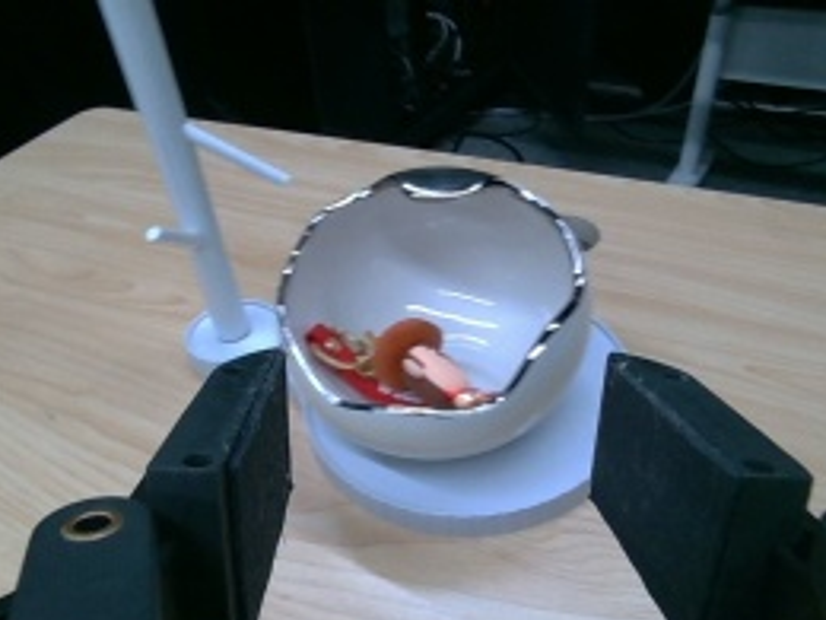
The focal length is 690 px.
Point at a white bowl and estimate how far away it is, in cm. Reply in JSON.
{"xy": [440, 246], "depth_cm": 35.5}
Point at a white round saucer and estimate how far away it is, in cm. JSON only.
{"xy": [487, 494], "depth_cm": 30.5}
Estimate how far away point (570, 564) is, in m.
0.291
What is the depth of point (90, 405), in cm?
39.8
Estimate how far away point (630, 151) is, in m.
1.774
